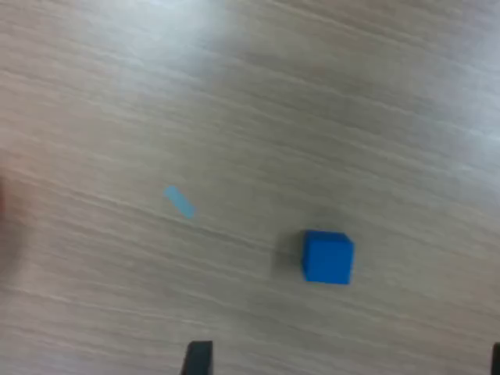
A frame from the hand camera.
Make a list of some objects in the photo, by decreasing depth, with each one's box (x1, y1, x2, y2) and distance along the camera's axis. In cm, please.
light blue tape strip: [164, 186, 195, 218], 29.8 cm
blue cube: [302, 230, 354, 284], 27.7 cm

